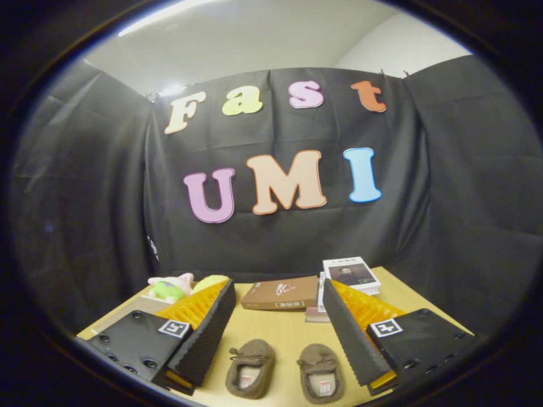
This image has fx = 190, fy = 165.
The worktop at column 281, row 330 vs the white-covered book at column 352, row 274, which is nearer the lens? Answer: The worktop, I think.
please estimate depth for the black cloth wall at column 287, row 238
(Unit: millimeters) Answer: That's 944 millimeters.
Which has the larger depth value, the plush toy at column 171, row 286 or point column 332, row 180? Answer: That's point column 332, row 180.
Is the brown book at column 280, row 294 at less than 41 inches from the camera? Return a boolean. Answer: True
